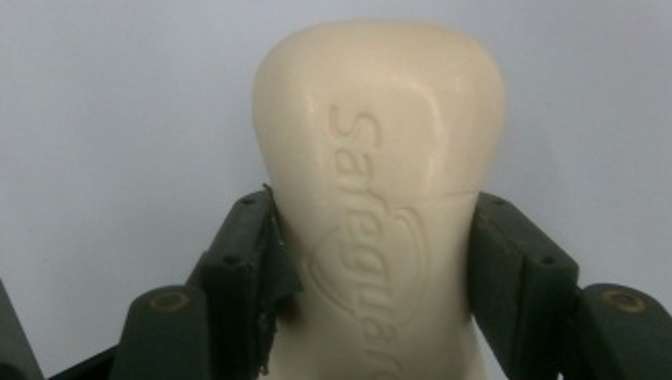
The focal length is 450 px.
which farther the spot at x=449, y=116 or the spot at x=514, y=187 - The spot at x=514, y=187
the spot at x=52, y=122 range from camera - 5.8 inches
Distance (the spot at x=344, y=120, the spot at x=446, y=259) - 1.3 inches
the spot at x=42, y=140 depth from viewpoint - 5.8 inches
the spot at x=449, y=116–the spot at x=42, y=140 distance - 5.4 inches
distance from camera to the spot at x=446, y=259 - 3.3 inches
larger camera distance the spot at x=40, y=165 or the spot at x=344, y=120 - The spot at x=40, y=165
